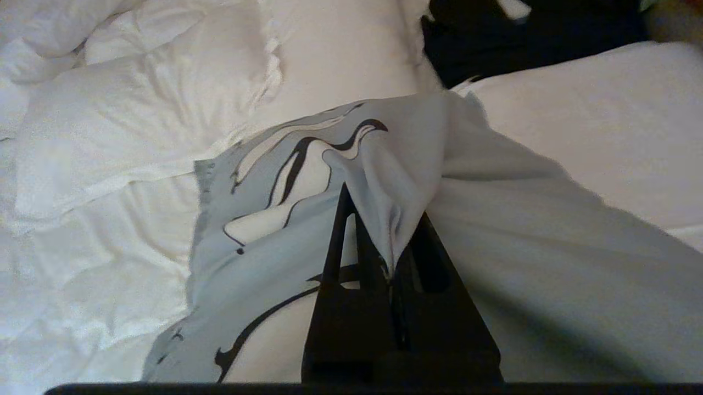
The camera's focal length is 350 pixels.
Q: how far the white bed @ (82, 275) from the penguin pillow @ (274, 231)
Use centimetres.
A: 79.8 centimetres
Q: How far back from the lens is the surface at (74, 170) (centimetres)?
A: 83.5 centimetres
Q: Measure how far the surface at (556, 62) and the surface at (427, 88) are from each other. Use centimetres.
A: 26.9 centimetres
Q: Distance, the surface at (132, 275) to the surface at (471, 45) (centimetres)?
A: 88.3 centimetres
